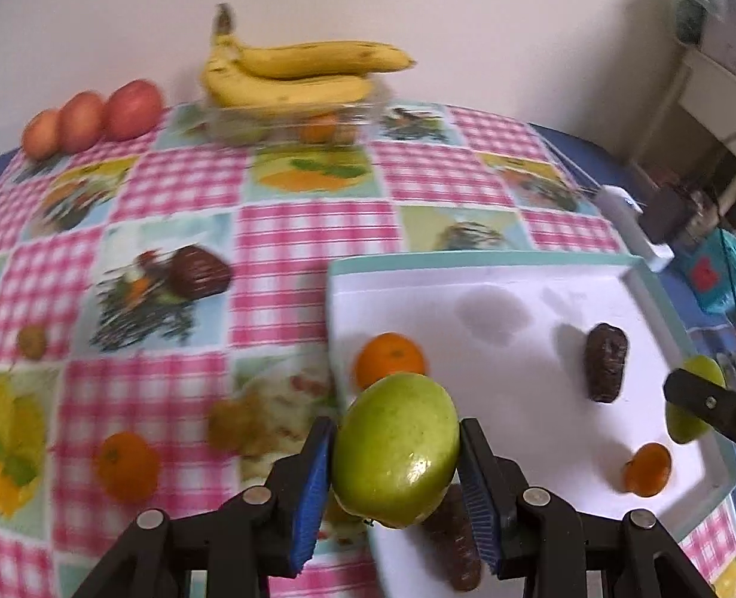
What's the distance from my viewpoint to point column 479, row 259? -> Roughly 24cm.
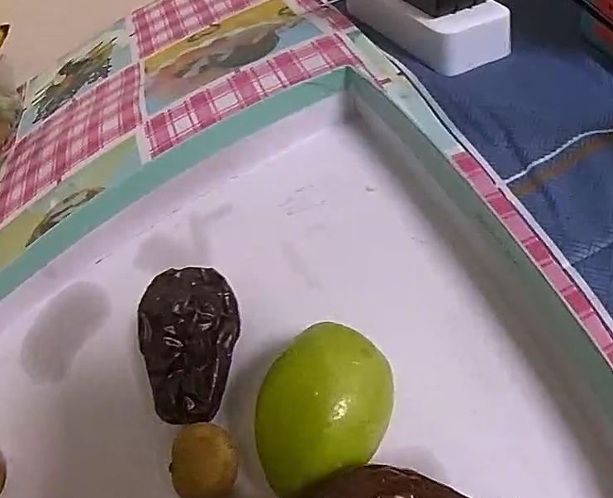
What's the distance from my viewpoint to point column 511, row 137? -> Roughly 21cm.
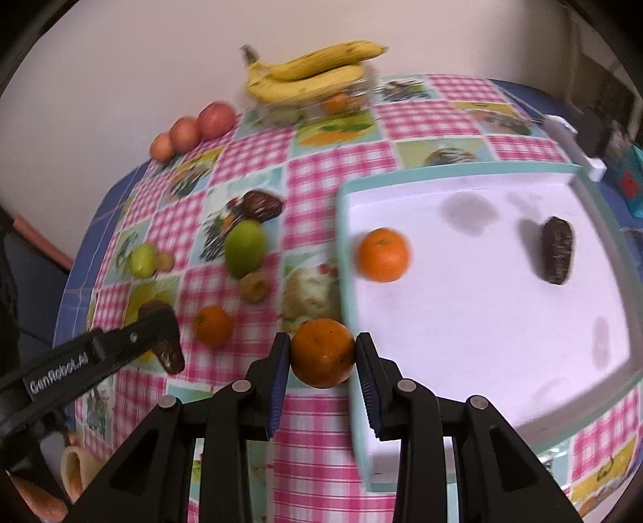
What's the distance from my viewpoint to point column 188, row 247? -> Roughly 27cm.
